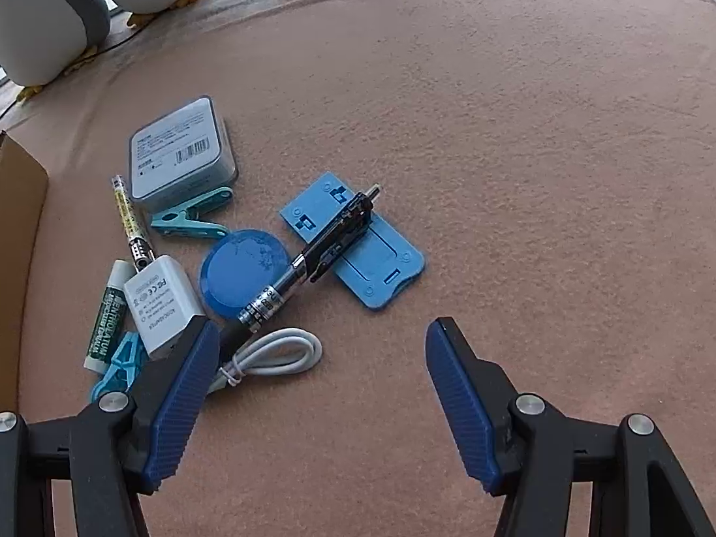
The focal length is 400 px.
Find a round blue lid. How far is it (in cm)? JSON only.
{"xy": [241, 272], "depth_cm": 19.9}
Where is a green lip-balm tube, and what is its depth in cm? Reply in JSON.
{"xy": [108, 321], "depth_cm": 20.6}
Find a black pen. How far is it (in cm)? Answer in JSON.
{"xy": [312, 262], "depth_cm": 18.7}
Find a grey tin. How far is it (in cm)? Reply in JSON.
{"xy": [182, 158], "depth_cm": 23.8}
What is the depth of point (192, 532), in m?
0.146
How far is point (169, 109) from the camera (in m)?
0.309
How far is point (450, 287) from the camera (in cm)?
18.2
